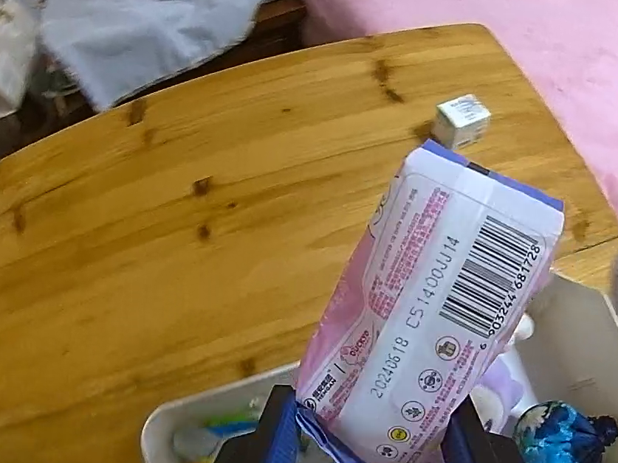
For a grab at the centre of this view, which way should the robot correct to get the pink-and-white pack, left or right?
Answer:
Right
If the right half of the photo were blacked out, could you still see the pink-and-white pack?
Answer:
No
